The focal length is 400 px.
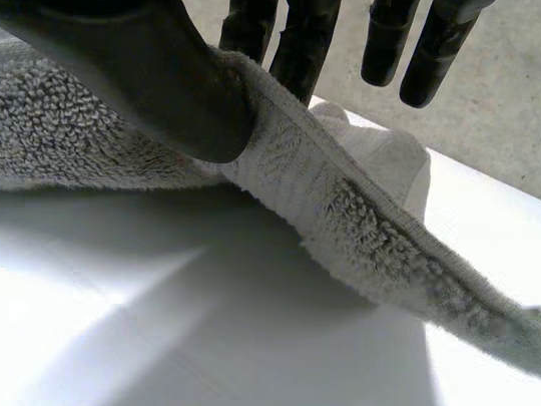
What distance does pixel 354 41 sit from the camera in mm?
599

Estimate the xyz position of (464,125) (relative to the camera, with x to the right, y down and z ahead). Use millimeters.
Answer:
(279, -111, 568)

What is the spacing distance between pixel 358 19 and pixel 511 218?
35.1 cm

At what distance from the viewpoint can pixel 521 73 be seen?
519 mm

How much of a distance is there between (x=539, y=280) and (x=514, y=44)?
31.5 centimetres

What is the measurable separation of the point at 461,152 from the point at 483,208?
0.432 feet

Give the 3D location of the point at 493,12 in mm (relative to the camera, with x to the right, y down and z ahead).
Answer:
(293, -251, 511)

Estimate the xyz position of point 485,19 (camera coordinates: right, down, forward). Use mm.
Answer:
(286, -244, 518)

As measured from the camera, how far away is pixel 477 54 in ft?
1.75

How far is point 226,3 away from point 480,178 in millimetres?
498

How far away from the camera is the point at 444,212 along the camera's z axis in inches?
17.46

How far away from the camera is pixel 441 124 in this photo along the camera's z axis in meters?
0.58

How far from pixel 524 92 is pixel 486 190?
142mm

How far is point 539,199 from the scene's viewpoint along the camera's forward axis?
55.0cm

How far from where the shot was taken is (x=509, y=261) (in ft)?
1.32

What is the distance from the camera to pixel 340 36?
23.80 inches

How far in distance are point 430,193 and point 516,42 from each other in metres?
0.24

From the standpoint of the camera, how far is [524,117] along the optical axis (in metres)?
0.53
